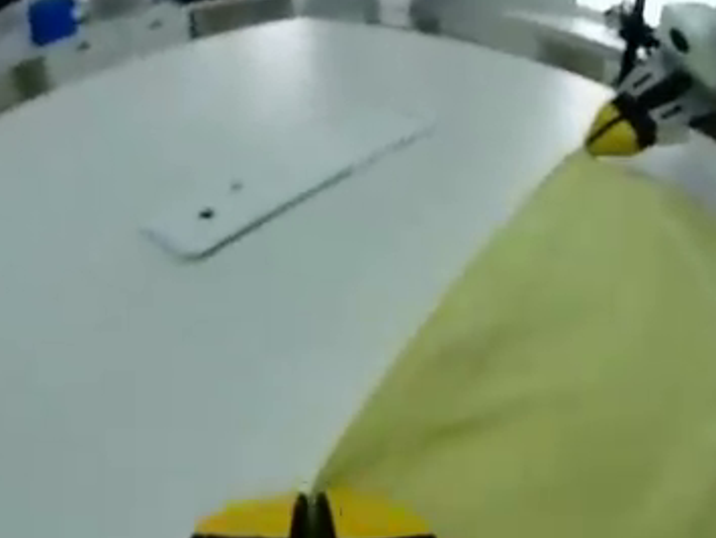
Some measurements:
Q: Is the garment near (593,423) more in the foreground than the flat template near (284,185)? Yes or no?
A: Yes
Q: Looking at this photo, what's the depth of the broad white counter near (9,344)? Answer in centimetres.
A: Its depth is about 15.6 centimetres.
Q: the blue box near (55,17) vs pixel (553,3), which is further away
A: Pixel (553,3), I'd say.
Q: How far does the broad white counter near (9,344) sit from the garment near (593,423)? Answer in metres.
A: Best guess: 0.264 metres.
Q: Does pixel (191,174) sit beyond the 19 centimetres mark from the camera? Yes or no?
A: Yes
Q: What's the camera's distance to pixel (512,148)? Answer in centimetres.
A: 34.0 centimetres, roughly.
